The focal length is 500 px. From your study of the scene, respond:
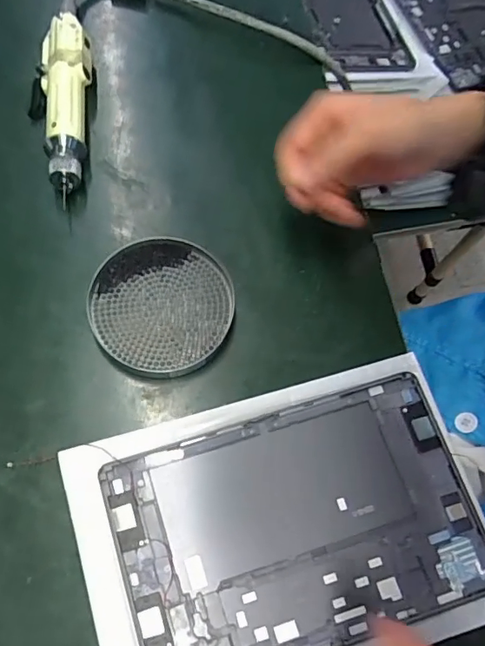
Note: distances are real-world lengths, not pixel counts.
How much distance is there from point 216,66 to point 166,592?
0.467 metres

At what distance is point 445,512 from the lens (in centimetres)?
36.9

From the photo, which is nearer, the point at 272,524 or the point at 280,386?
the point at 272,524

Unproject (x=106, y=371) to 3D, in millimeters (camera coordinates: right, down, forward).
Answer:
(-108, 39, 387)

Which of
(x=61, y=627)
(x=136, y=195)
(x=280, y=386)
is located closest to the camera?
(x=61, y=627)

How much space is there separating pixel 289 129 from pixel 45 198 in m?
0.218

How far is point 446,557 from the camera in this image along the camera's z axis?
35.5 cm

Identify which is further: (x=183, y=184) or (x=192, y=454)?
(x=183, y=184)

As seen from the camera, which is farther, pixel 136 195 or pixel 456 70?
pixel 456 70

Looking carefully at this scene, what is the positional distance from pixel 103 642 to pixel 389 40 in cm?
74.5

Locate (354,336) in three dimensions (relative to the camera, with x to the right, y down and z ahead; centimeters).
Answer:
(9.0, 1.4, 42.0)

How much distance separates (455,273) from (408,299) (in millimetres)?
120

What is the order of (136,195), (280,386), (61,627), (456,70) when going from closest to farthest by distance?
(61,627) → (280,386) → (136,195) → (456,70)

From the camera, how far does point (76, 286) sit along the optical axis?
1.352 feet

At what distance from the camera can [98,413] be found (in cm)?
37.7

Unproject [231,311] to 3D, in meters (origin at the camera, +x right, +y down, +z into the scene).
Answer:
(-0.010, -0.007, 0.415)

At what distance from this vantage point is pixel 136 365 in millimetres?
390

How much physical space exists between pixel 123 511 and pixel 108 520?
0.012m

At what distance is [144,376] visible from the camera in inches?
15.39

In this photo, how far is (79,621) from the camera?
1.053 feet

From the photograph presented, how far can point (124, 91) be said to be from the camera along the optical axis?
0.493 m

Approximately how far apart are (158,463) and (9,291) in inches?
7.33

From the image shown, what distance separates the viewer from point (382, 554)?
35.4 cm
